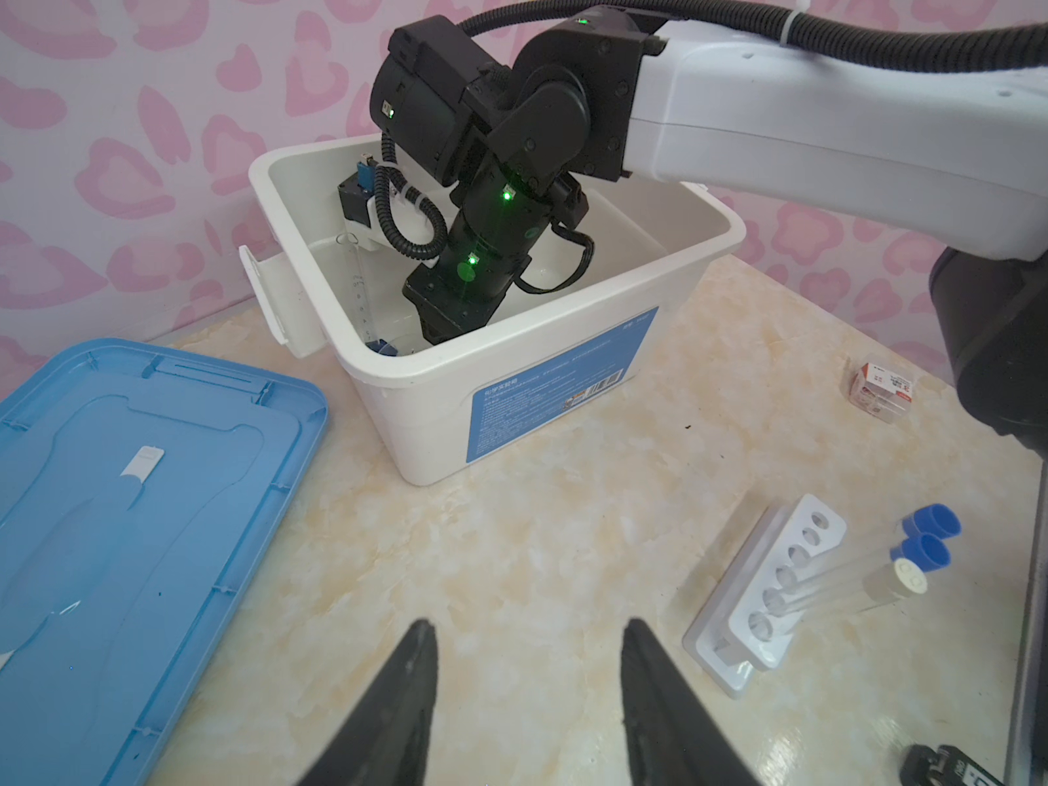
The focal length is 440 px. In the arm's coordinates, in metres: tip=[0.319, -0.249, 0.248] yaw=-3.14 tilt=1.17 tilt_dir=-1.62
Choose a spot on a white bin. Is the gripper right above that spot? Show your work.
White bin: pixel (557, 348)
Spot straight below the gripper: (473, 742)
Error right in the image ≈ 0.039 m
Error up in the image ≈ 0.202 m
Image right, in the arm's axes = (cos(yaw), sin(yaw)) = (cos(-3.14), sin(-3.14)) = (-1.000, -0.002)
Image up, in the arm's axes = (-sin(yaw), cos(yaw)) = (0.002, -1.000)
Move = error right × image right + error up × image up = 0.039 × (-1.000, -0.002) + 0.202 × (0.002, -1.000) = (-0.039, -0.202) m
New position = tip + move = (0.319, -0.249) + (-0.039, -0.202) = (0.280, -0.451) m
Length of the move = √((-0.039)² + (-0.202)²) = 0.206 m
Lined up (within 0.02 m)? 0.206 ≥ 0.02, so no
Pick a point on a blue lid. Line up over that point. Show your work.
Blue lid: pixel (80, 568)
Spot straight below the gripper: (473, 742)
Error right in the image ≈ -0.274 m
Error up in the image ≈ 0.087 m
Image right, in the arm's axes = (cos(yaw), sin(yaw)) = (cos(-3.14), sin(-3.14)) = (-1.000, -0.002)
Image up, in the arm's axes = (-sin(yaw), cos(yaw)) = (0.002, -1.000)
Move = error right × image right + error up × image up = -0.274 × (-1.000, -0.002) + 0.087 × (0.002, -1.000) = (0.274, -0.086) m
New position = tip + move = (0.319, -0.249) + (0.274, -0.086) = (0.593, -0.335) m
Length of the move = √(0.274² + (-0.086)²) = 0.287 m
Lined up to begin with (within 0.02 m)? 0.287 ≥ 0.02, so no
